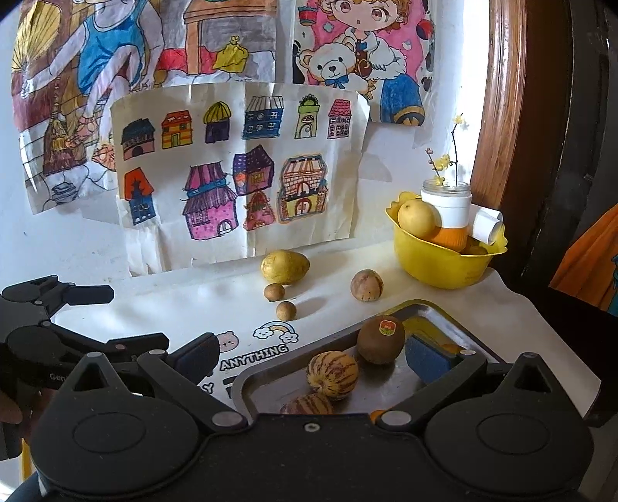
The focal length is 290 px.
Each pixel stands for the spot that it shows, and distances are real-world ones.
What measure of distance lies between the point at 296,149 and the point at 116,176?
256 mm

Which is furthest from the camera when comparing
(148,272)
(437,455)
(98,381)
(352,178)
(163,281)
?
(352,178)

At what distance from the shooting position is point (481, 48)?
0.342 m

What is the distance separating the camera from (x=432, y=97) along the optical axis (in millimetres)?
424

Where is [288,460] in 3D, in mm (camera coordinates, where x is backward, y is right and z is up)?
(-45, -4, -36)

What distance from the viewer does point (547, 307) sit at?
61.2 centimetres

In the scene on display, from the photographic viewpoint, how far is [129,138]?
27.4 cm

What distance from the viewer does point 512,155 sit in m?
0.384

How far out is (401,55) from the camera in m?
0.359

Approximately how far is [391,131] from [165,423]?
1.627ft

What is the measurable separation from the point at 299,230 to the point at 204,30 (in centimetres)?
33.7

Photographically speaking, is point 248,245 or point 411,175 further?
point 411,175

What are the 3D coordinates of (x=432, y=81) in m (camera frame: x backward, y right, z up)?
(-0.405, 0.214, 0.328)

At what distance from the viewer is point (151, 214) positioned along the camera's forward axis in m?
0.353

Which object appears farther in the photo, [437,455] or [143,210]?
[143,210]

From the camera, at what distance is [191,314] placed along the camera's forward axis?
0.383m

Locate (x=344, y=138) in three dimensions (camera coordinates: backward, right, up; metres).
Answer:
(-0.407, 0.049, 0.194)

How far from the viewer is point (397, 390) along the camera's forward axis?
299 millimetres

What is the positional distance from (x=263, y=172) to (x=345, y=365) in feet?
0.907

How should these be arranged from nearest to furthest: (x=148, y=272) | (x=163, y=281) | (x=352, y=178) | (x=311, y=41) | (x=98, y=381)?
(x=98, y=381), (x=311, y=41), (x=148, y=272), (x=163, y=281), (x=352, y=178)

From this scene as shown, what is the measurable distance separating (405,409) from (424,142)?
52.3 cm

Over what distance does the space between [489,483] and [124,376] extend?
0.098 meters

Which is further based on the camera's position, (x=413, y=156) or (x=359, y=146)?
(x=413, y=156)
